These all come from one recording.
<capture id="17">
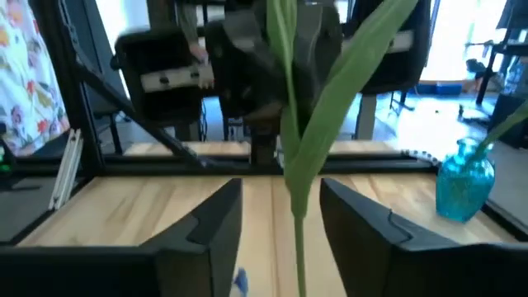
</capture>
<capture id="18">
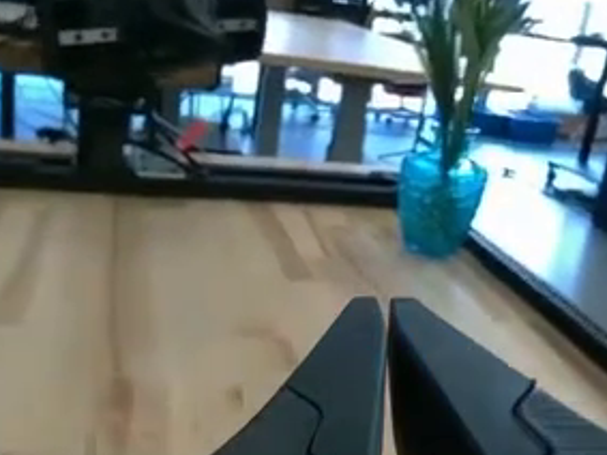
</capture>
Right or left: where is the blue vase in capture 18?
right
